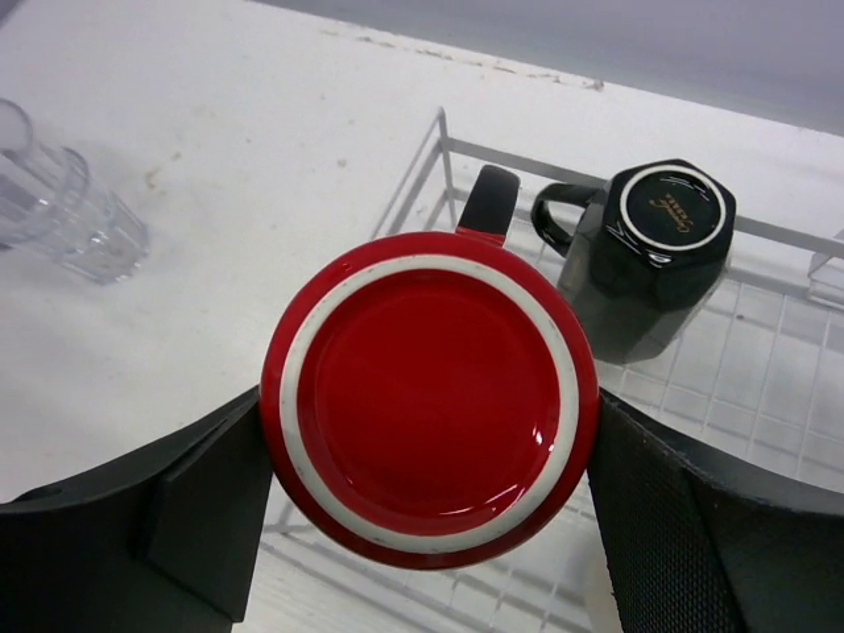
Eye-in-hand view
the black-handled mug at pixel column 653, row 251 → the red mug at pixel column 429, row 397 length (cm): 15
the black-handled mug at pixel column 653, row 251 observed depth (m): 0.23
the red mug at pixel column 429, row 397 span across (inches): 3
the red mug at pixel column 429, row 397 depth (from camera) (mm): 123
